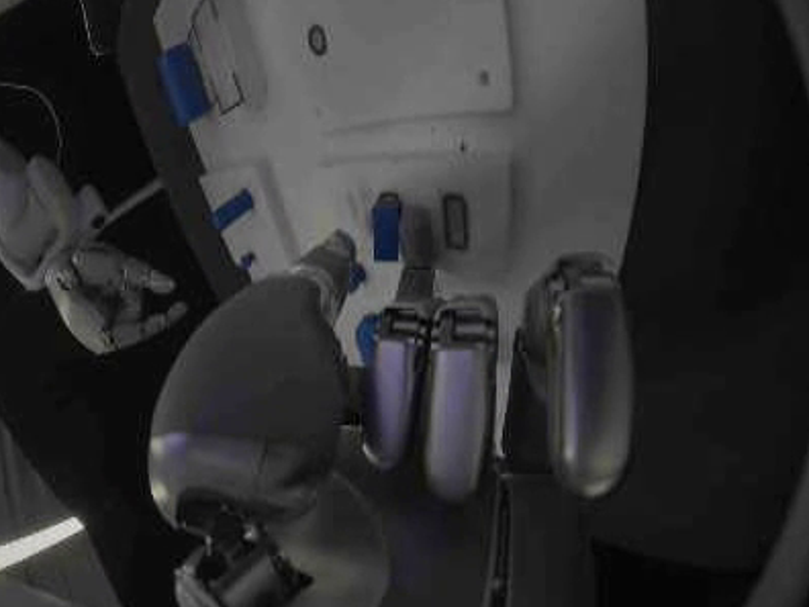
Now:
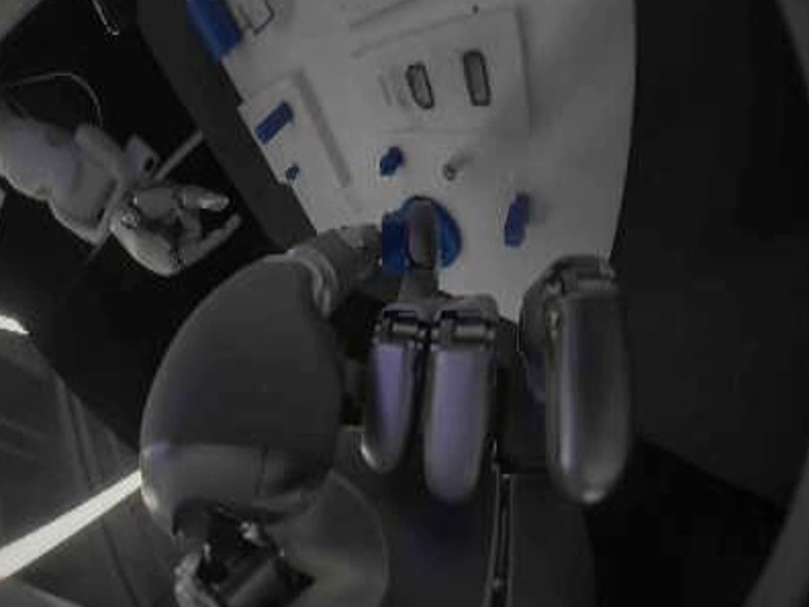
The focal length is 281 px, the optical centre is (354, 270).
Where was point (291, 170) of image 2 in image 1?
[247, 256]
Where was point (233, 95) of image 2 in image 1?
[197, 163]
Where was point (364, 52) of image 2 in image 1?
[335, 164]
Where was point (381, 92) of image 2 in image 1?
[348, 211]
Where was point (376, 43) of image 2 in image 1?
[349, 158]
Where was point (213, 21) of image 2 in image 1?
[182, 86]
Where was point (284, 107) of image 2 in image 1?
[246, 195]
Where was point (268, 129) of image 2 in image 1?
[227, 213]
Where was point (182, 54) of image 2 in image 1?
[152, 103]
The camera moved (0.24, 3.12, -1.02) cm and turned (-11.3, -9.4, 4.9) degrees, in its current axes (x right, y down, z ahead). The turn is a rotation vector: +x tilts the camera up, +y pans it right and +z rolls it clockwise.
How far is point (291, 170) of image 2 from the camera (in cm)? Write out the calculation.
In image 1: (247, 256)
Lens distortion: too large to triangulate
Depth ≈ 29.6 cm
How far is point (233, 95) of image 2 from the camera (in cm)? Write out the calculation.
In image 1: (197, 163)
Lens distortion: too large to triangulate
Depth ≈ 32.6 cm
